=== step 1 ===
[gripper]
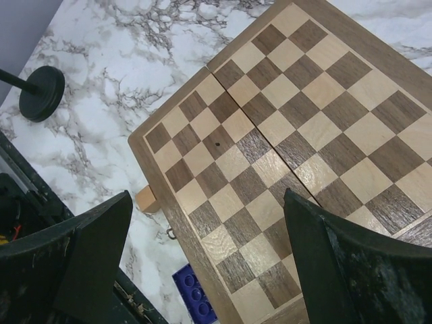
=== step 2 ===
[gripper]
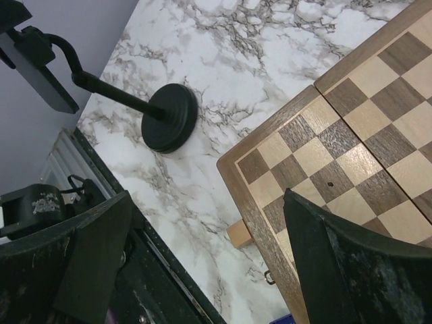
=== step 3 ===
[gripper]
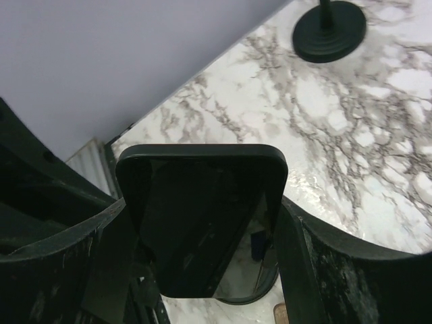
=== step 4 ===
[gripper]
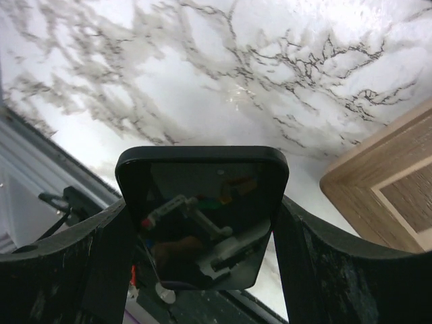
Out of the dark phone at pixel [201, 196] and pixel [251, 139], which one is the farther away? Pixel [251, 139].
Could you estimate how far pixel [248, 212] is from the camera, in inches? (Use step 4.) 4.9 inches.
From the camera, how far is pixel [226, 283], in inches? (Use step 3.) 7.0 inches.
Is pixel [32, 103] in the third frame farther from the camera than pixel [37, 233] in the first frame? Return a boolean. True
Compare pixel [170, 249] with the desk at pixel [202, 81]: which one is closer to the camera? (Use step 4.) Pixel [170, 249].
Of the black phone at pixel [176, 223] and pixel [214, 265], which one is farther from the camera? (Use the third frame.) Pixel [214, 265].
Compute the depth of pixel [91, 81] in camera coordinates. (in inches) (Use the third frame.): 18.8 inches.
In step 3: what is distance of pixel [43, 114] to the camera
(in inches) 19.1 inches.
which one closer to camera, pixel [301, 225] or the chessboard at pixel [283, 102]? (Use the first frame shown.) Pixel [301, 225].
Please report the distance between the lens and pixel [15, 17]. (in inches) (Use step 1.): 21.9 inches.
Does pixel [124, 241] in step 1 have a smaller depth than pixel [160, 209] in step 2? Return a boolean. True
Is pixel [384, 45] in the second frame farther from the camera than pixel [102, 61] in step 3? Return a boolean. False
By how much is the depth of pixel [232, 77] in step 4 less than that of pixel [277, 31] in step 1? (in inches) 4.3 inches.
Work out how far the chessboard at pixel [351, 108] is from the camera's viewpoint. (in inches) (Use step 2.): 9.9 inches.
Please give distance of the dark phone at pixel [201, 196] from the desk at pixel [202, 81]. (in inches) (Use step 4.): 4.6 inches.
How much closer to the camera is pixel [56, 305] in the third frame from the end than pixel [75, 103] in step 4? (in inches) 8.2 inches.
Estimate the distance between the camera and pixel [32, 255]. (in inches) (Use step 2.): 2.8 inches.
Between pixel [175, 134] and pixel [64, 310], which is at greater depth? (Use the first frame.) Pixel [175, 134].
